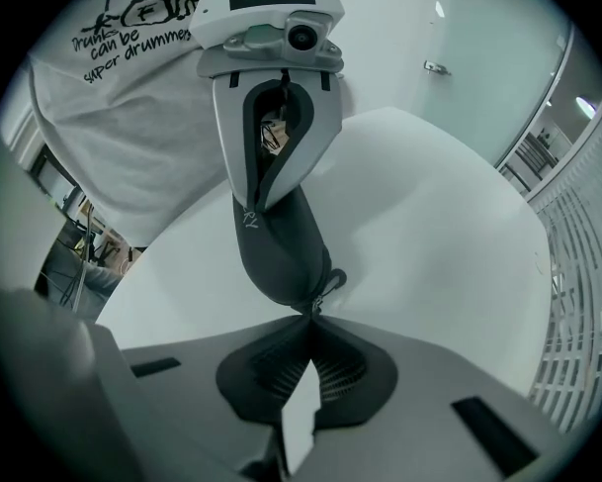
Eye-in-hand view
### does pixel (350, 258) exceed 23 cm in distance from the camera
nope

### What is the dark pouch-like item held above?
The white table.

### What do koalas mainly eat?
Koalas mainly eat eucalyptus leaves.

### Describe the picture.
A fisheye view shows two grey grippers at a dark pouch-like item over a white table, with someone in a light printed shirt standing nearby.

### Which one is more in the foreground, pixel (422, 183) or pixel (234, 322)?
Comparing pixel (422, 183) and pixel (234, 322), the smaller distance from the camera belongs to pixel (234, 322).

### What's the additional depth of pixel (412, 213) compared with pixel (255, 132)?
Pixel (412, 213) is more remote from the camera than pixel (255, 132) by 7.2 cm.

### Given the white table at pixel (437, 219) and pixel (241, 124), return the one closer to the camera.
Of pixel (241, 124) and the white table at pixel (437, 219), the one nearer the lens is pixel (241, 124).

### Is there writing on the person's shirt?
Yes, the shirt has dark writing on it.

